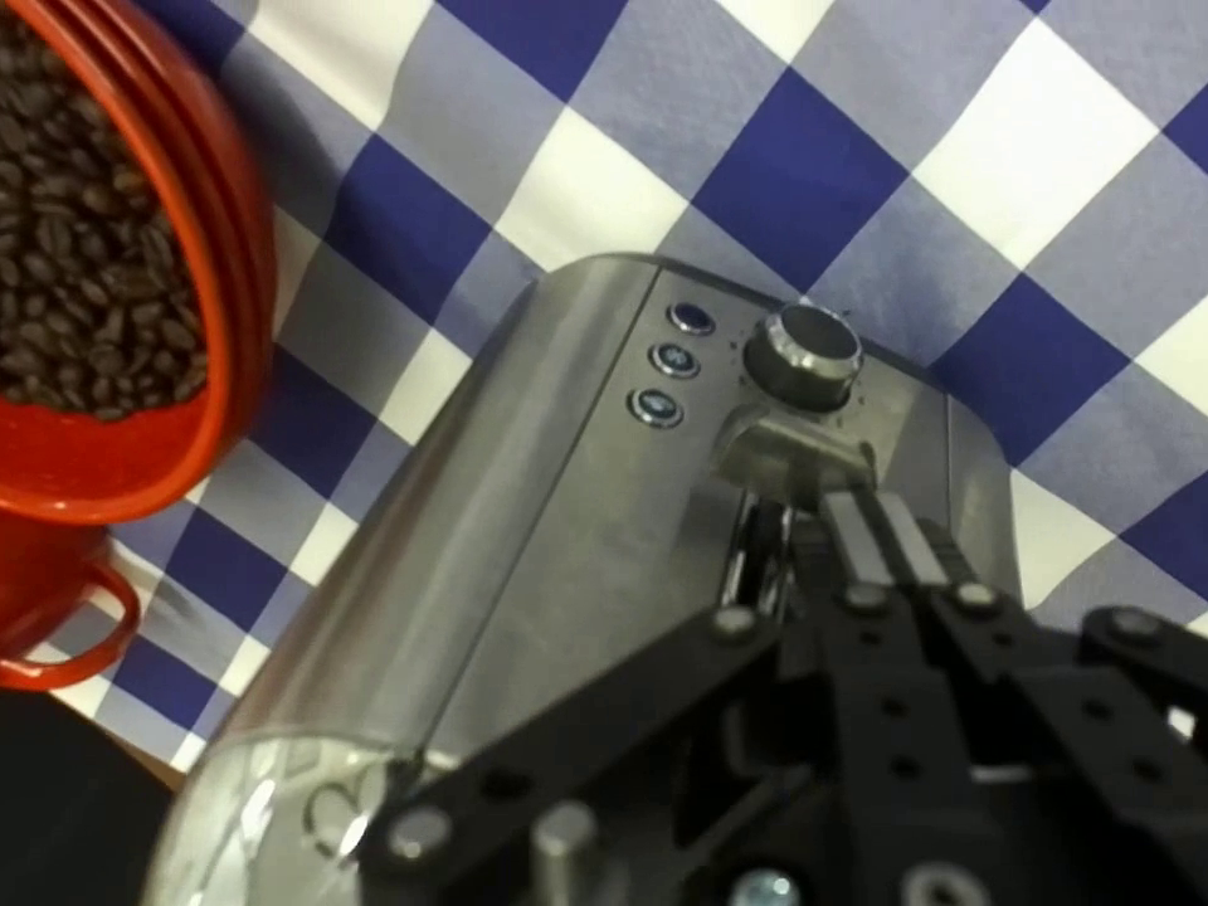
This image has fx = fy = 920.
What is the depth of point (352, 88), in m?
0.256
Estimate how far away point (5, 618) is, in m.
0.325
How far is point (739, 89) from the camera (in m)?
0.238
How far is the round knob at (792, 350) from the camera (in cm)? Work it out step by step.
True size ≈ 2.6 cm
Opposite edges: (754, 331), (854, 381)
Size in the image = √((854 − 754)² + (381 − 331)²) = 112 px
Depth = focal length × true size / size in the image = 920 × 2.6 / 112 = 21.4 cm
